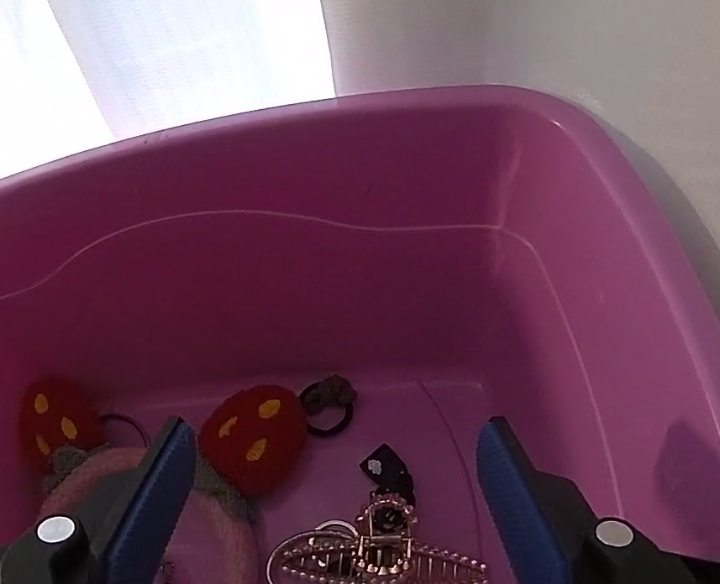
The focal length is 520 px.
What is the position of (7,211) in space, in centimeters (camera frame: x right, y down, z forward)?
(-16.6, -3.9, 20.2)

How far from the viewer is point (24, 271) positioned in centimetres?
22.9

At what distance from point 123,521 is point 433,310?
0.709ft

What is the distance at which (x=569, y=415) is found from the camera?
7.42 inches

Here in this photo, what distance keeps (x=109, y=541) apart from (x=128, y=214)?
7.00 inches

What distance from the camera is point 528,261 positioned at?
0.217 metres

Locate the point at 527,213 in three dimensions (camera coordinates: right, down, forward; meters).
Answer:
(0.069, -0.033, 0.205)

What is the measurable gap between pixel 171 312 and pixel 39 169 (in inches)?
4.15

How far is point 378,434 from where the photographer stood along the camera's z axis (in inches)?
11.18

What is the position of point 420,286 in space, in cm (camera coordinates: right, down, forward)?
(3.0, -0.3, 25.9)

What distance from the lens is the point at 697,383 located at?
108mm

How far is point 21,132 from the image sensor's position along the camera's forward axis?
0.262 metres

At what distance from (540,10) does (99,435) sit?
32.8 centimetres

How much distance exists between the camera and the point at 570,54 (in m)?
0.162

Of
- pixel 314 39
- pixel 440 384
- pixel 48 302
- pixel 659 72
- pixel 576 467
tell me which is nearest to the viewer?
pixel 659 72

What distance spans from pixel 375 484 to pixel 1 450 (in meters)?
0.232

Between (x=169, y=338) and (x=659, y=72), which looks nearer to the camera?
(x=659, y=72)

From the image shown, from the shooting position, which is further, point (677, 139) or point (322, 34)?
point (322, 34)

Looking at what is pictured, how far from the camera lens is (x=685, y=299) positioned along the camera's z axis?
0.388 ft

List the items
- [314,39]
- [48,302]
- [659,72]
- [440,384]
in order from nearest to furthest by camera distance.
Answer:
[659,72]
[314,39]
[48,302]
[440,384]

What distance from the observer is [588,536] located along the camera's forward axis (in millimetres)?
72

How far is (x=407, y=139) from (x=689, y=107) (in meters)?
0.110
